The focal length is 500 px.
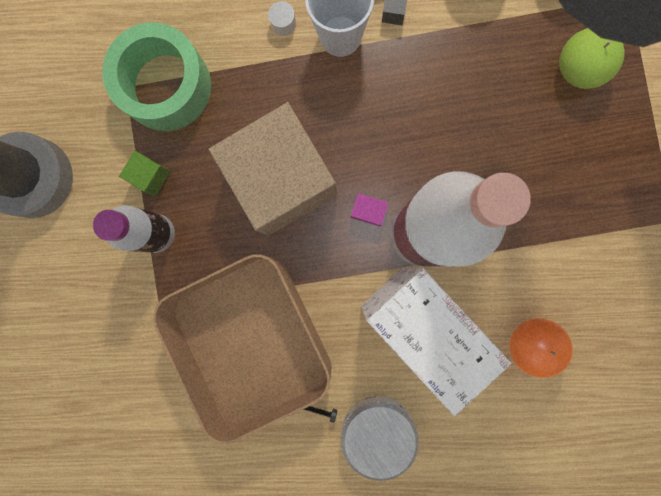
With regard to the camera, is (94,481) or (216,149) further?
(94,481)

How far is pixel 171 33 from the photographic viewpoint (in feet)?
1.812

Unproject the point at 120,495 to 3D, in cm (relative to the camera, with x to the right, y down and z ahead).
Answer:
(-24.7, 29.0, 58.3)

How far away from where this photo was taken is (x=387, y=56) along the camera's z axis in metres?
0.591

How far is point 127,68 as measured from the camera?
57.5cm

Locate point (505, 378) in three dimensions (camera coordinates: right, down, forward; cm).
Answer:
(20.1, 15.0, 57.3)

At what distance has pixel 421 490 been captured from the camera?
1.874ft

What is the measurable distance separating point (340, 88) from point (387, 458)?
42.5cm

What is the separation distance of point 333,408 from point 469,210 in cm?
34.7

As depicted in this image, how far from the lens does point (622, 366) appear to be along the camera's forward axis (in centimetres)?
56.9

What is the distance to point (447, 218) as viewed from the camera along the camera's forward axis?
0.351 m

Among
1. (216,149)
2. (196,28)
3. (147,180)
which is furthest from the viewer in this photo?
(196,28)

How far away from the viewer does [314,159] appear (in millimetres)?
503

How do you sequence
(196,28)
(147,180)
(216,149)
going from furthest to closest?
1. (196,28)
2. (147,180)
3. (216,149)

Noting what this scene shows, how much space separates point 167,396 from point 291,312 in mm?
177

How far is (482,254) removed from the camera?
1.253 ft

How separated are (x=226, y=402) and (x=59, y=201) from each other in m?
0.307

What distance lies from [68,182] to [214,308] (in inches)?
8.99

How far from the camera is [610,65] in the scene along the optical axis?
52.8cm

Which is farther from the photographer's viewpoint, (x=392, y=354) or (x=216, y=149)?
(x=392, y=354)

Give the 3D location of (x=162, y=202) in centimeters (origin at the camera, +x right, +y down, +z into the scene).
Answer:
(-20.1, -5.4, 59.4)

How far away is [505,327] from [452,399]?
19.8 cm

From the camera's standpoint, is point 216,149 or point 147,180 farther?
point 147,180
